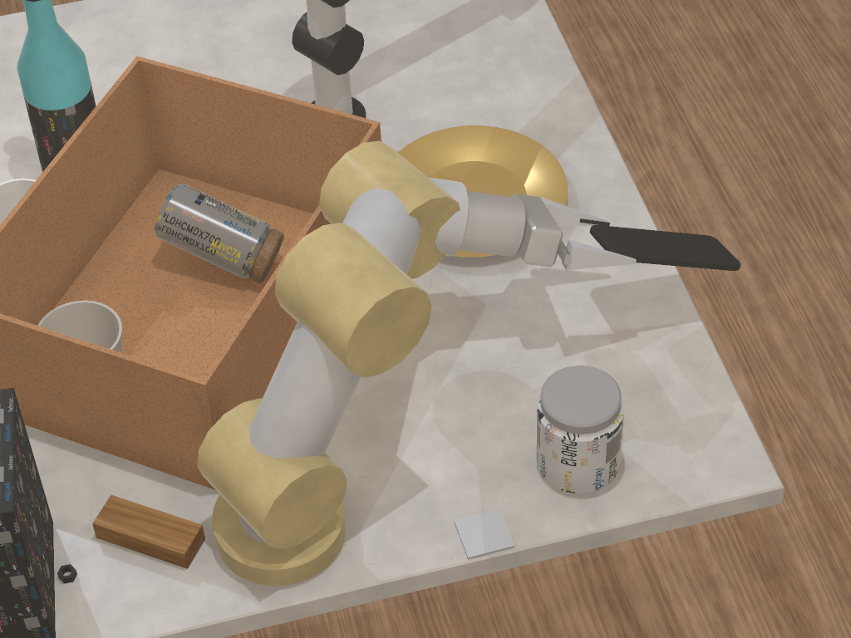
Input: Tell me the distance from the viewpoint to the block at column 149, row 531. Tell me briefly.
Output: 194 centimetres.
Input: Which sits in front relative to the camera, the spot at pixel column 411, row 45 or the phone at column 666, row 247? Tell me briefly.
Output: the phone at column 666, row 247
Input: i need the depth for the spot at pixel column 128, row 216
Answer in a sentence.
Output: It's roughly 227 centimetres from the lens.
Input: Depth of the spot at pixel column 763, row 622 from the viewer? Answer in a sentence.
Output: It's about 298 centimetres away.
